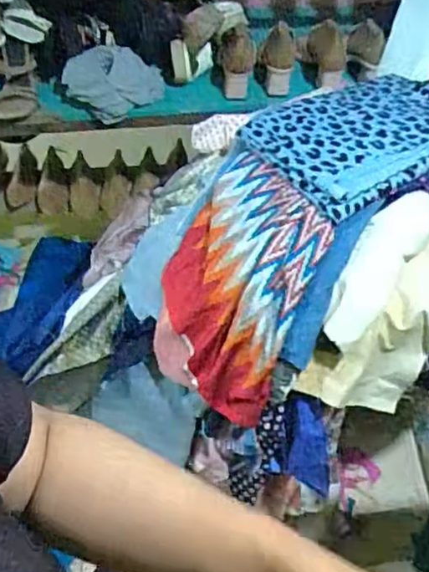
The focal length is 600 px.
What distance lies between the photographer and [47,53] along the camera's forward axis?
1259 mm

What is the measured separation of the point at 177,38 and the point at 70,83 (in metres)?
0.257

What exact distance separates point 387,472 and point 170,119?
0.940m

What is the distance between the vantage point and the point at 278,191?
97.2 centimetres

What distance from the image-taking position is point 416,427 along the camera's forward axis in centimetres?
156.5

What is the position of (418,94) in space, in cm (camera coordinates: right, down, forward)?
(36.9, -34.8, 108.8)

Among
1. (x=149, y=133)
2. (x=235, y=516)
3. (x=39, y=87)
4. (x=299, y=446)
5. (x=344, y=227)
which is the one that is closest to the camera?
(x=235, y=516)

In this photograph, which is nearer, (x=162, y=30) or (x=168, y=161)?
(x=162, y=30)

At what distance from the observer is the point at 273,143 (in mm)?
1014

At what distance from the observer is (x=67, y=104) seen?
1.162m

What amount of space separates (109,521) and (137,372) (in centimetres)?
78.6

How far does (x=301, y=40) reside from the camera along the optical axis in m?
1.295

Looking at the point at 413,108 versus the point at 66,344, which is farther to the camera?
the point at 66,344

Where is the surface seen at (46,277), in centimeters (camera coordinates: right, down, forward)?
(-47.7, -2.5, 169.0)

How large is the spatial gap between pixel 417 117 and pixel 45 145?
0.952 metres

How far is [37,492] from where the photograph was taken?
359 millimetres

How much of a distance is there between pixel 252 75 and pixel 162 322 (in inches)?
22.49

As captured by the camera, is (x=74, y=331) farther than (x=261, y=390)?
Yes

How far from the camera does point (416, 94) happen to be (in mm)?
1082

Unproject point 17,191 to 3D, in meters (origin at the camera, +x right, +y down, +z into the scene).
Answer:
(-0.515, -0.246, 1.542)

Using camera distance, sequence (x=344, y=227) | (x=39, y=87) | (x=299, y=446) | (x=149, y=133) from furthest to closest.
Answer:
(x=149, y=133)
(x=39, y=87)
(x=299, y=446)
(x=344, y=227)

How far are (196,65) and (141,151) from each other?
1.427 feet

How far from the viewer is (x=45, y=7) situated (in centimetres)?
119.7
